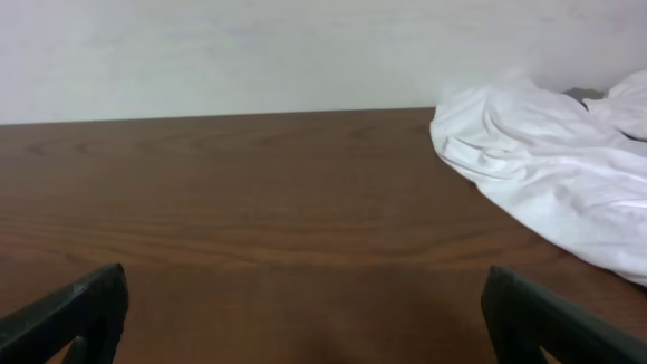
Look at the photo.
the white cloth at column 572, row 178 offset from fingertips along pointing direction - 23.4 cm
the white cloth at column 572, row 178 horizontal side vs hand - Right
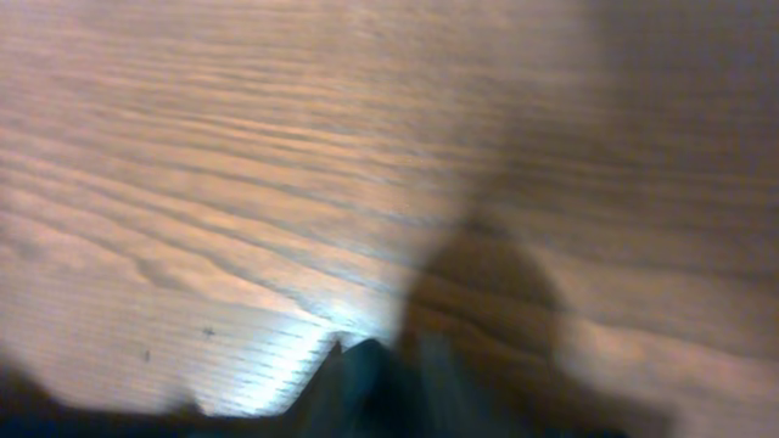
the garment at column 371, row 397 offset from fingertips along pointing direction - 5.7 cm
